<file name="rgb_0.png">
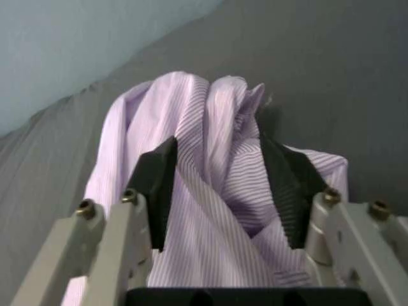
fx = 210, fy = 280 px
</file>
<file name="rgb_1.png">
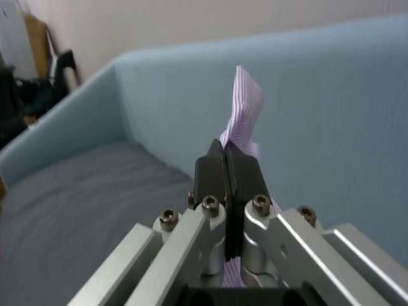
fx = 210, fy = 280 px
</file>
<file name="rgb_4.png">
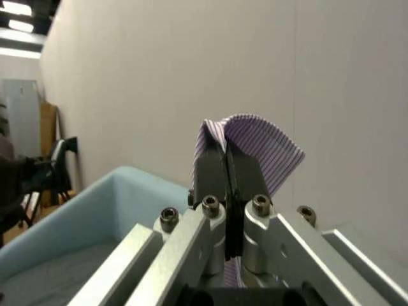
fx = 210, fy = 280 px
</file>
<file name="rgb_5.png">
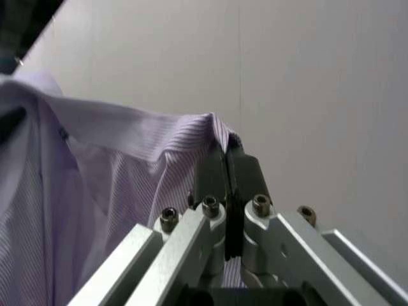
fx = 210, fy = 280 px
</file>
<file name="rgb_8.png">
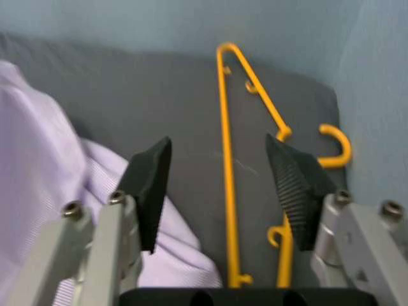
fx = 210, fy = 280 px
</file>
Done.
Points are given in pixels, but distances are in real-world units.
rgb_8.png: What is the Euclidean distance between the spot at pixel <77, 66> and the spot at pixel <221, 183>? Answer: The spot at pixel <221, 183> lies at a distance from the spot at pixel <77, 66> of about 0.428 metres.
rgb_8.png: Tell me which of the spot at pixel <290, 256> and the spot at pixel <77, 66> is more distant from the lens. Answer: Out of the spot at pixel <290, 256> and the spot at pixel <77, 66>, the one further from the camera is the spot at pixel <77, 66>.
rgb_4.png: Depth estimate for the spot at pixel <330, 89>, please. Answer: The camera is separated from the spot at pixel <330, 89> by 0.510 metres.
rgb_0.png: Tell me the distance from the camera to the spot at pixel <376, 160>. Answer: The image puts the spot at pixel <376, 160> at a depth of 0.166 metres.
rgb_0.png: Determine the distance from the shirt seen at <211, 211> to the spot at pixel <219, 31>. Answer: The shirt seen at <211, 211> and the spot at pixel <219, 31> sit about 0.300 metres from each other.
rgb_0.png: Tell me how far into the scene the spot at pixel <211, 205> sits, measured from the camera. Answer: The spot at pixel <211, 205> sits 0.143 metres from the camera.
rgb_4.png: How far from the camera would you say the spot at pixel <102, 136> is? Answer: The distance between the lens and the spot at pixel <102, 136> is 1.803 metres.
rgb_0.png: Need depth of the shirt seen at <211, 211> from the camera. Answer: Seen from the camera, the shirt seen at <211, 211> lies at a depth of 0.141 metres.
